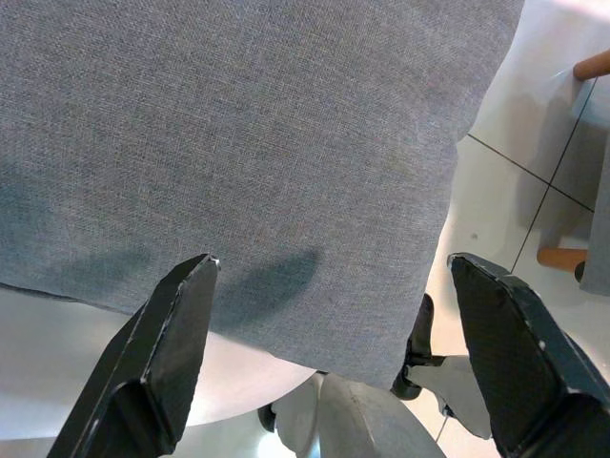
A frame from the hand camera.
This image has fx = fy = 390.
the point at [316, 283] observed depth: 17.8 cm.
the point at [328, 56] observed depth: 15.0 cm.
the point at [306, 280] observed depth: 17.6 cm.
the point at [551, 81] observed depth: 75.1 cm.
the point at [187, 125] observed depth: 14.4 cm.
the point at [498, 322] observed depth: 8.4 cm.
